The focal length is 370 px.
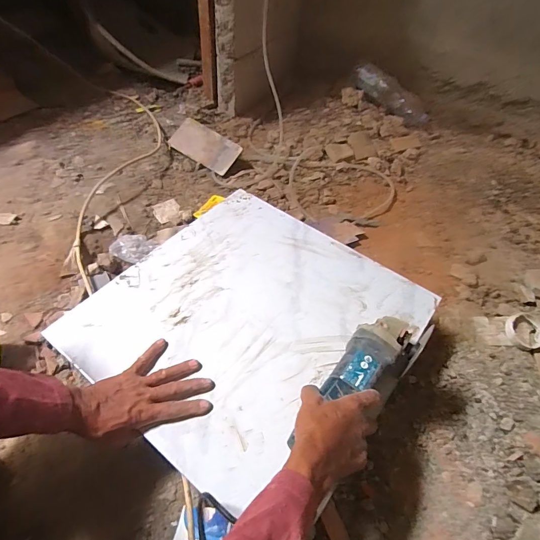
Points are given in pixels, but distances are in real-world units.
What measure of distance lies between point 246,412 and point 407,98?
126.6 cm

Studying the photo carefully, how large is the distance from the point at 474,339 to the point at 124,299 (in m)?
0.71

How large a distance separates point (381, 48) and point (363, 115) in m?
0.42

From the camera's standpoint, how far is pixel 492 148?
1.27m

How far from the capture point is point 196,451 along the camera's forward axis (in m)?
0.50

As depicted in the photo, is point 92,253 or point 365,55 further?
point 365,55

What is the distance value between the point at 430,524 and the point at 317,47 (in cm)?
163.0

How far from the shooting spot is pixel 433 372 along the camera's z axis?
2.331ft

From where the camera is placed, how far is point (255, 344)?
1.984ft

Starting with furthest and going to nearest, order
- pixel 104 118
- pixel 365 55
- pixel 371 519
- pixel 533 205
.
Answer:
pixel 365 55, pixel 104 118, pixel 533 205, pixel 371 519

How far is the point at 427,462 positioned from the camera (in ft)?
2.04

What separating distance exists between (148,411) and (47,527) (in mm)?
218

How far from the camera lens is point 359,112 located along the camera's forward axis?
4.336 feet

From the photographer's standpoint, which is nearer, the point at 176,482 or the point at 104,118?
the point at 176,482

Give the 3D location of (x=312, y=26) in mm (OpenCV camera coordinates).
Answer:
(170, -980, 1489)

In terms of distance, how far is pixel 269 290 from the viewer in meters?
0.67

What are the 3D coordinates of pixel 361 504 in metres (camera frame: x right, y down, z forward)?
(0.140, 0.359, 0.568)

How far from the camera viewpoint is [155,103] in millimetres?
1362

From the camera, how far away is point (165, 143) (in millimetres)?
1158

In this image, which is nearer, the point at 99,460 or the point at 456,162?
the point at 99,460

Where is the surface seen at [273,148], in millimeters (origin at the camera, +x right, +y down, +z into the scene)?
(12, -412, 1252)

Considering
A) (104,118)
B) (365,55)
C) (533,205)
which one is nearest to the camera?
(533,205)

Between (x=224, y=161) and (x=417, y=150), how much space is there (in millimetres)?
654
